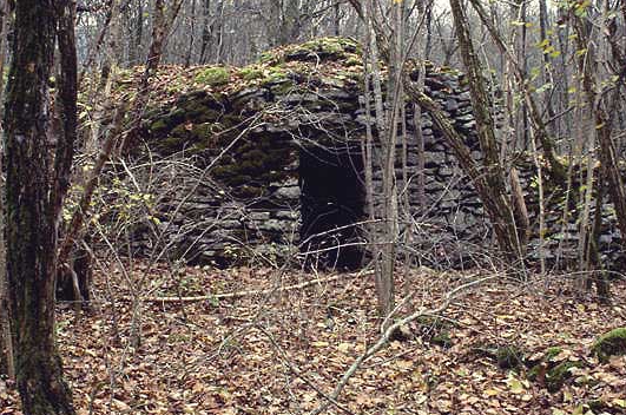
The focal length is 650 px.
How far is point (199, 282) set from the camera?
22.6ft

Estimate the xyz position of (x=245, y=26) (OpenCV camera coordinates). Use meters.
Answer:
(-1.88, -5.09, 18.29)

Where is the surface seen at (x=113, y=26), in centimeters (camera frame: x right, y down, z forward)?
(-143, -130, 470)

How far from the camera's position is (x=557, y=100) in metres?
16.3

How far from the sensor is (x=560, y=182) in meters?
8.49

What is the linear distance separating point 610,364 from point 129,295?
163 inches

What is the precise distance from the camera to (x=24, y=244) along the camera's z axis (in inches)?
97.4

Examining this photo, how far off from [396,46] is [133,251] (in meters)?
3.89

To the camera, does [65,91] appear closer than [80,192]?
Yes

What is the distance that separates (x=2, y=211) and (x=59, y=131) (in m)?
1.23

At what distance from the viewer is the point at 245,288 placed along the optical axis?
6700 mm

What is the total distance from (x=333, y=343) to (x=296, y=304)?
446 millimetres

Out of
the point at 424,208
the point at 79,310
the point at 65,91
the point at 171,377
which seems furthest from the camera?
the point at 424,208

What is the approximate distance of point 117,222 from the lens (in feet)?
17.8

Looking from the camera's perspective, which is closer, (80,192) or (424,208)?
(80,192)

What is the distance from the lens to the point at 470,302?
20.6ft

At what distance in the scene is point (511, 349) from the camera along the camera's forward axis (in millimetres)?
4547

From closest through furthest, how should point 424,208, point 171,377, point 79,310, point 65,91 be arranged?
point 65,91 → point 171,377 → point 79,310 → point 424,208

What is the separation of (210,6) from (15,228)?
14.0m

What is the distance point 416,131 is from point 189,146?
2927 mm

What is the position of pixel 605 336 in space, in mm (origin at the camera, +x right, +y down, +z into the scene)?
(2177, 960, 4756)

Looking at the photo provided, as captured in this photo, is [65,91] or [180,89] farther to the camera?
[180,89]

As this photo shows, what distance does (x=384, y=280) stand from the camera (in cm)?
564
